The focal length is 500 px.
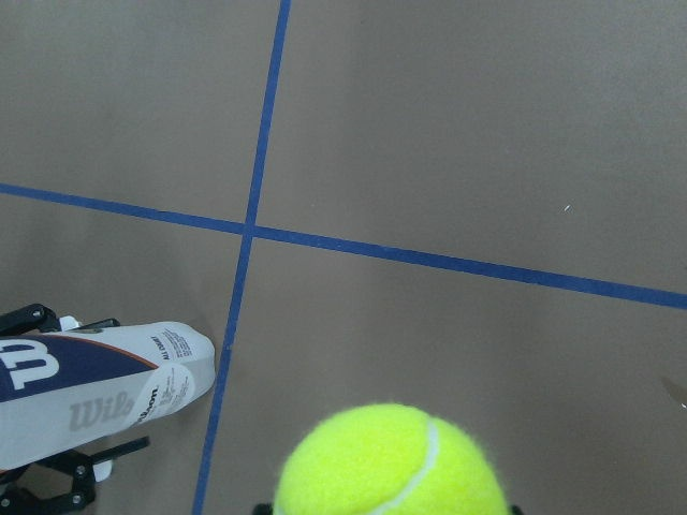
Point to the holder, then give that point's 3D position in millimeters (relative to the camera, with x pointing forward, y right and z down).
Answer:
[97, 386], at (299, -149, 79)

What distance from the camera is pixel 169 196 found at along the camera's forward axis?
0.461 metres

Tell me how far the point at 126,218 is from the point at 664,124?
0.453 metres

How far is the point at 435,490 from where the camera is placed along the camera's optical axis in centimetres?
13.4

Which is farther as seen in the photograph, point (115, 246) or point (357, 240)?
point (115, 246)

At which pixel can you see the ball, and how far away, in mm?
(392, 461), 139 mm

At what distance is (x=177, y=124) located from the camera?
463mm

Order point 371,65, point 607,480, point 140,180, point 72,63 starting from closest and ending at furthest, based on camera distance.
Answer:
point 607,480
point 371,65
point 140,180
point 72,63

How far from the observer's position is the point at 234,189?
44.0 centimetres

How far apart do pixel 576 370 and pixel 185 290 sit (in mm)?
327

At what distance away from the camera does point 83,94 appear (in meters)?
0.502

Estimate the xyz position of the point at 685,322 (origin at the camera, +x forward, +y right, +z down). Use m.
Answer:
(0.327, 0.226, 0.044)

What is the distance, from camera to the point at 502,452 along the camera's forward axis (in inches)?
14.06

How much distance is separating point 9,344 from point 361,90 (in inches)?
11.96

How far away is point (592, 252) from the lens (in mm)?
347

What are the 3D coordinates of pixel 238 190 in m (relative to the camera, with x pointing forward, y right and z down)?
(0.439, -0.093, -0.058)

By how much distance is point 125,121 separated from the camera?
48.3 centimetres

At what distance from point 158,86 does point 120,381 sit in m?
0.290

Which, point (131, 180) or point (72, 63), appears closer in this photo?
point (131, 180)
